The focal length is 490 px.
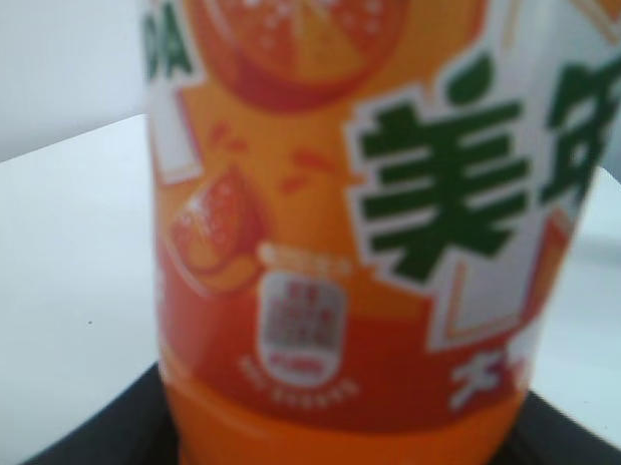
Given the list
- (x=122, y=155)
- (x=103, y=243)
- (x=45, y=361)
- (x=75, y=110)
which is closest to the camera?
(x=45, y=361)

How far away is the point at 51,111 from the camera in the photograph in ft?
1.845

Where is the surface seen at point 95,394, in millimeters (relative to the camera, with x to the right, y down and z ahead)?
(-82, 62, 192)

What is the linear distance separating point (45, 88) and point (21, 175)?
0.744 feet

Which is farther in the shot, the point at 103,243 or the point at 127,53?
the point at 127,53

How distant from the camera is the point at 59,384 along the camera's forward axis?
0.194 metres

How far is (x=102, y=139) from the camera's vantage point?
462 millimetres

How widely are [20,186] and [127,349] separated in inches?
8.19

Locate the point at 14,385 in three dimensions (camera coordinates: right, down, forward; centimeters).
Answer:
(-11.2, 5.8, 19.0)

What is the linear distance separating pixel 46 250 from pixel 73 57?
38.8 cm

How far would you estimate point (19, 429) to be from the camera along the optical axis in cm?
17.3

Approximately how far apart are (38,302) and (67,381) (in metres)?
0.060

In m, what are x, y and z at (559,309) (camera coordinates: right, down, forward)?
(0.135, 0.041, 0.271)

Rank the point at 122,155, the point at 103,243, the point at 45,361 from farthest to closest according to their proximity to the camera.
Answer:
the point at 122,155 > the point at 103,243 > the point at 45,361

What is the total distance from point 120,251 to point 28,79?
0.355 meters

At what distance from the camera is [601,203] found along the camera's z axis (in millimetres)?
417

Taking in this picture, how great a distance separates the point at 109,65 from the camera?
2.069 ft

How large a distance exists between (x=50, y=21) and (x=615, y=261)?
58.5cm

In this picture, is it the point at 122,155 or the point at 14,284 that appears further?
the point at 122,155

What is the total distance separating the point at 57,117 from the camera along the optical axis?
22.44 inches

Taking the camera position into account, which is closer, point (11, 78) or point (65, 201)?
point (65, 201)

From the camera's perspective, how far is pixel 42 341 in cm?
21.4

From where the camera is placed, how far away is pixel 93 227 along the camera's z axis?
310 millimetres
